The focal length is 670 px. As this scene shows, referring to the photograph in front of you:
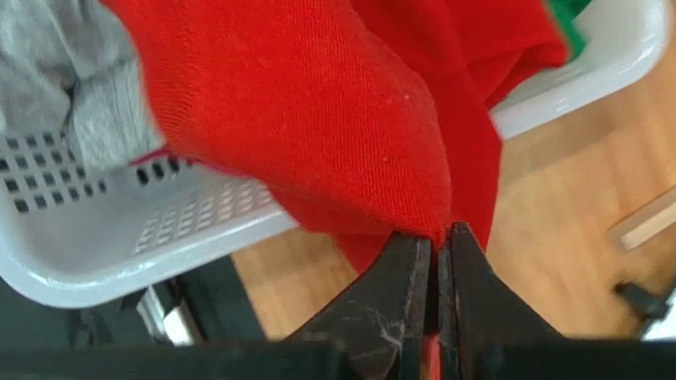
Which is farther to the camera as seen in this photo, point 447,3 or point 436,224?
point 447,3

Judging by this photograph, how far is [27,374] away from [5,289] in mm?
409

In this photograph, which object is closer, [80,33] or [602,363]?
[602,363]

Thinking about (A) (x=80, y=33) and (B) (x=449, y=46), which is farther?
(A) (x=80, y=33)

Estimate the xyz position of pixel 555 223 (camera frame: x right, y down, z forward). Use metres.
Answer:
(0.146, 0.023, 0.432)

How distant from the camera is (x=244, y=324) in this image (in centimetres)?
42.6

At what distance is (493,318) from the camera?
0.284 feet

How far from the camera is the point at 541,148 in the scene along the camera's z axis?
42.9 cm

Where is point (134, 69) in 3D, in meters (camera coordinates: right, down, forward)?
(-0.095, -0.058, 0.333)

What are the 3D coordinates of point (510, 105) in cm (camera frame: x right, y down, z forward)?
(8.8, -4.3, 32.9)

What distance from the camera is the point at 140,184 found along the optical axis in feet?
1.353

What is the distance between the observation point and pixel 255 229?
318 mm

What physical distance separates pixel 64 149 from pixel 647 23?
304mm

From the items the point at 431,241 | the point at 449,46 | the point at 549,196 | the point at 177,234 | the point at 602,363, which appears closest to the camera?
the point at 602,363

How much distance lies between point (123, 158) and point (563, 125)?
0.270 m

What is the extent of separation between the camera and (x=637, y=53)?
1.059 ft

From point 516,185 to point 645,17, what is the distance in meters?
0.143

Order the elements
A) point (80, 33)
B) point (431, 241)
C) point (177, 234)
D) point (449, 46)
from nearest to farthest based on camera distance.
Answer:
point (431, 241), point (449, 46), point (80, 33), point (177, 234)

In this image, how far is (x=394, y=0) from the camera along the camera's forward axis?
0.926 ft

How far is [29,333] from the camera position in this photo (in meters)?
0.409

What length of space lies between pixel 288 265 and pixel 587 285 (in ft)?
0.651

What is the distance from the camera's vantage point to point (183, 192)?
0.406 m

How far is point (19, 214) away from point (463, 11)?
221mm
